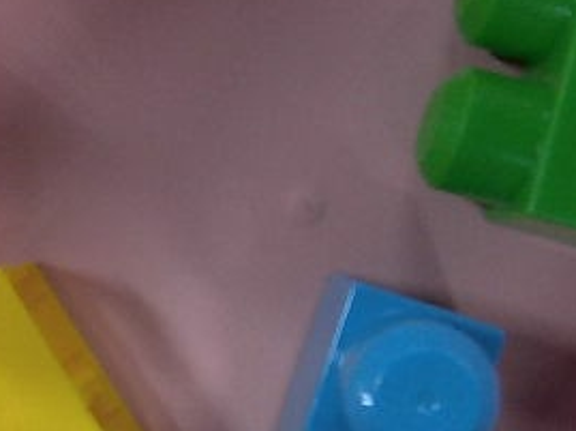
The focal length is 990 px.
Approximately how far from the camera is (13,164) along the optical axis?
23.2 cm

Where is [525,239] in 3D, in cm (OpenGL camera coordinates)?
(5.4, -0.6, -23.9)

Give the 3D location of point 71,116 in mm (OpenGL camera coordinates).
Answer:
(-51, 24, -233)

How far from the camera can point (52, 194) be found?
0.232 meters

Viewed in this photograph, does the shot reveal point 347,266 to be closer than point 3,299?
No

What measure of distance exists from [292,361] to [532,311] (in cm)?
5.6

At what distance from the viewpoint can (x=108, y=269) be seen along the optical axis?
0.233 meters

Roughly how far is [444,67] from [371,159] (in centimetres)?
2.7

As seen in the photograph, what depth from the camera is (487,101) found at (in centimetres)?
21.1

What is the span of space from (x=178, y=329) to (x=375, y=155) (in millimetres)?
62

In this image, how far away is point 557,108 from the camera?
0.206 m

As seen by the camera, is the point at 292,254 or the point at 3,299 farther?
the point at 292,254

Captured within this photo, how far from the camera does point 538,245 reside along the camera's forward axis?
0.784ft

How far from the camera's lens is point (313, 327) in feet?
0.751

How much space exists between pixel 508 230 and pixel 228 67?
0.246 feet

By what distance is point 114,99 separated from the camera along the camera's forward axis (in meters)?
0.234

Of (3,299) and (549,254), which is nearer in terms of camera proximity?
(3,299)

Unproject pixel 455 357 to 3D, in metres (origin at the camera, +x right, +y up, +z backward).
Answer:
(0.029, -0.025, -0.179)

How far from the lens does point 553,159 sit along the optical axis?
0.206 m

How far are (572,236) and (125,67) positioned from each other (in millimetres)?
107

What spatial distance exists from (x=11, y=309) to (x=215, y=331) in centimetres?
5.3
